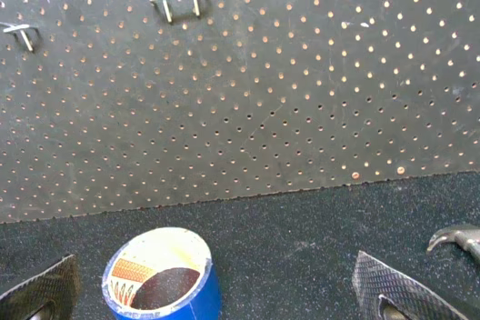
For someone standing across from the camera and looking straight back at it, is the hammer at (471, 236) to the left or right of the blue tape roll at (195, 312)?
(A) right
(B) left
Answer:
(B)
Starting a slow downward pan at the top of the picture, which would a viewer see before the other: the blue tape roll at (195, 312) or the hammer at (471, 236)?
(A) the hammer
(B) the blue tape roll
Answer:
(A)
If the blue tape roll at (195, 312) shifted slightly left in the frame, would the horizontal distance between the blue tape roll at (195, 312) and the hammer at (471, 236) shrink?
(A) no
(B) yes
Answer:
(A)
